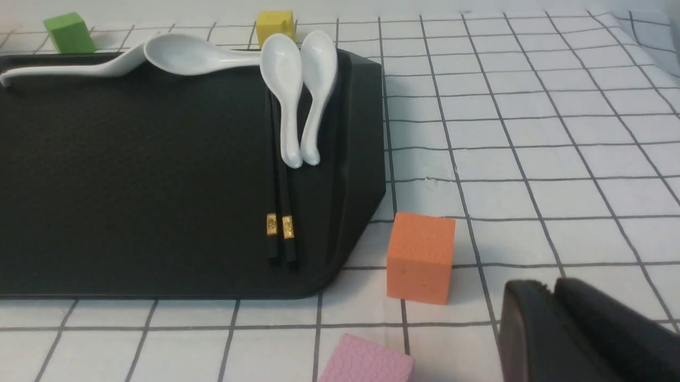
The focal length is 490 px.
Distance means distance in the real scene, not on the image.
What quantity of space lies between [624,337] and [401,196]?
246 millimetres

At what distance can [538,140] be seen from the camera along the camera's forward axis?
0.38m

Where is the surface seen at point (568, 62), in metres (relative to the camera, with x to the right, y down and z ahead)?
(0.215, -0.121, 0.462)

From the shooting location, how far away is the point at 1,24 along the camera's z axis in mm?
579

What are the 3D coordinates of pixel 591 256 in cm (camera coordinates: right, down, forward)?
(14.8, 3.9, 28.9)

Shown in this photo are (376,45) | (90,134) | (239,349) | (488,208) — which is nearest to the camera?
(239,349)

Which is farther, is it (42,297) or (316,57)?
(316,57)

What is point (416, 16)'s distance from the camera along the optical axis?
1.822 feet

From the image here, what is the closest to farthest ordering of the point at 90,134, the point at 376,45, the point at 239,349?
1. the point at 239,349
2. the point at 90,134
3. the point at 376,45

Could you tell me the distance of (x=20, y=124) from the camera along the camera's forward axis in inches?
16.44

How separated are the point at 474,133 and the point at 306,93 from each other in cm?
15.1

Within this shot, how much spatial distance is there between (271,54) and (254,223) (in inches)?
7.65

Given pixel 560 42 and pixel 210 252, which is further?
pixel 560 42

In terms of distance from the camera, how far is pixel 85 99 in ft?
1.46

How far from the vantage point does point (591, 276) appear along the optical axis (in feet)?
0.92

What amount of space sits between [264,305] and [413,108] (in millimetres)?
223

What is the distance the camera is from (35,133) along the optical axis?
407 mm

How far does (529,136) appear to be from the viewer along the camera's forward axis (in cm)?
37.9

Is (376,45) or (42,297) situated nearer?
(42,297)

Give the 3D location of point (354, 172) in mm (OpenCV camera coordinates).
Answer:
(10, -12, 320)

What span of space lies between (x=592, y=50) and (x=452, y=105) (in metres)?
0.17

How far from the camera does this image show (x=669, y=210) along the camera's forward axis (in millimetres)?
314

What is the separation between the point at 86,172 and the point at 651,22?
1.886ft
